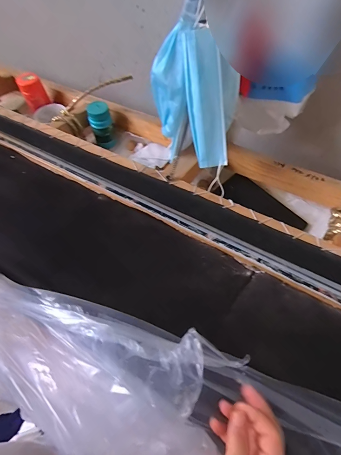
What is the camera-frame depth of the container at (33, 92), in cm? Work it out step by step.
Edge pixels: (23, 73), (42, 107)
Real span across the view ≈ 9.0 cm
Span in pixels = √((42 - 23)² + (107 - 73)²) = 39 px
Focal length ≈ 270 px
Depth = focal length × real span / span in pixels = 270 × 9.0 / 39 = 62.3 cm
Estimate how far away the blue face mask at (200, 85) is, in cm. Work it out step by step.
Edge pixels: (194, 25), (171, 160)
Real span across the view ≈ 20.5 cm
Span in pixels = √((194 - 171)² + (160 - 25)²) = 137 px
Depth = focal length × real span / span in pixels = 270 × 20.5 / 137 = 40.4 cm
